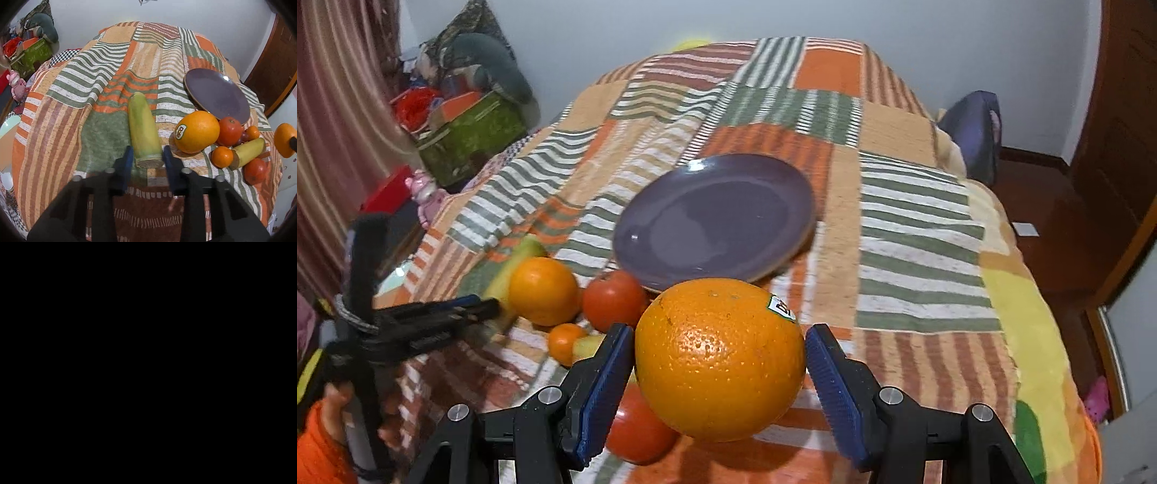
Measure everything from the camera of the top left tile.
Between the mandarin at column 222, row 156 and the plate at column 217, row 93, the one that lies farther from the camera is the plate.
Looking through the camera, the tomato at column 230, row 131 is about 0.140m away.
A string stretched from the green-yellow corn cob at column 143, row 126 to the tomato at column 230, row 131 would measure 0.131m.
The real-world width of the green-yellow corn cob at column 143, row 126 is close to 0.034m.
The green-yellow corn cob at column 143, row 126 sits 0.136m from the camera.
